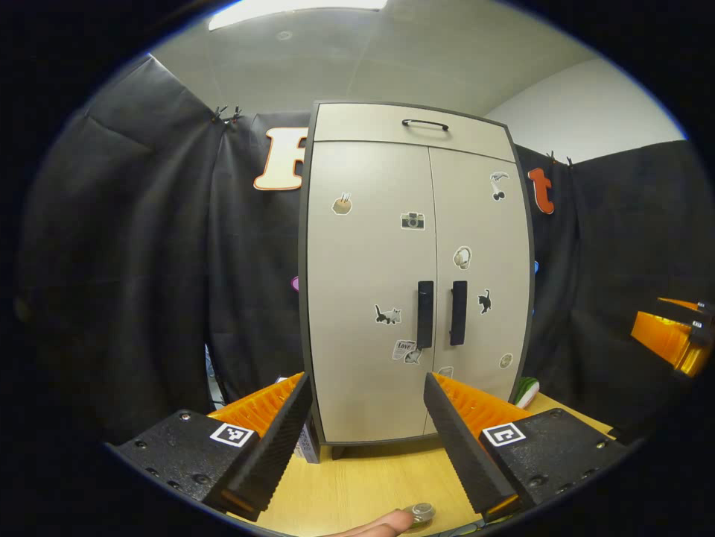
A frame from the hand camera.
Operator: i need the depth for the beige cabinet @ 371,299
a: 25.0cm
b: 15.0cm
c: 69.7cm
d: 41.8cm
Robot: d
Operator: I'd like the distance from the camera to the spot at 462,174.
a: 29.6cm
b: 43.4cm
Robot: b
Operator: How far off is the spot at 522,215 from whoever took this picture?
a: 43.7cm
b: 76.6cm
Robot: a
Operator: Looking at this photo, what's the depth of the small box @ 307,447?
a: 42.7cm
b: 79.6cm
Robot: a
